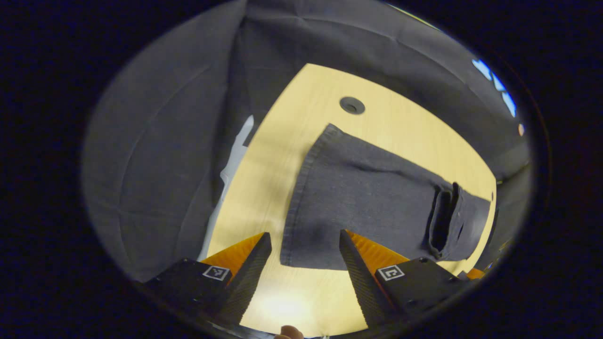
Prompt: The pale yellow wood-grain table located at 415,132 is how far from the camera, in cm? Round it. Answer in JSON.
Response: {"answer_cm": 34}

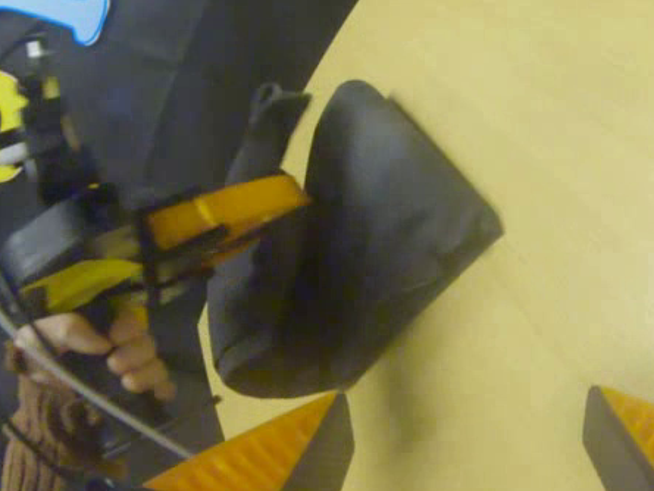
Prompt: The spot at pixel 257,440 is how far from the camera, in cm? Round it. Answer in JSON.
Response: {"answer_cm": 13}

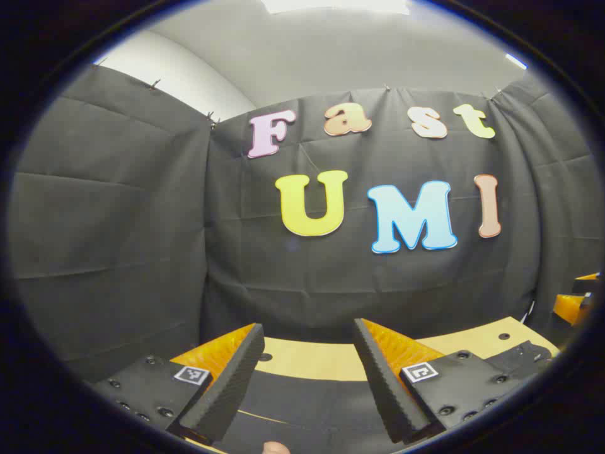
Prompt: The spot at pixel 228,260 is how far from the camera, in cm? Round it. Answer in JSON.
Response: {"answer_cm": 82}

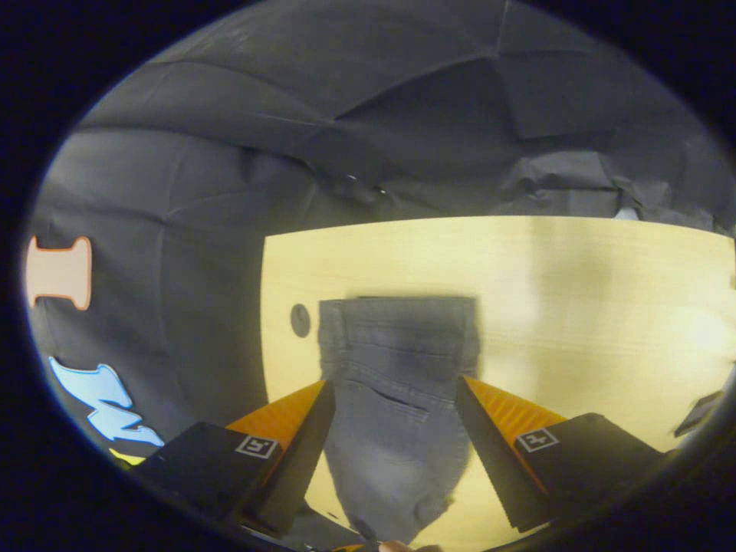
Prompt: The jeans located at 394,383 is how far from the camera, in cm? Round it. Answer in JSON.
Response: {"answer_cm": 24}

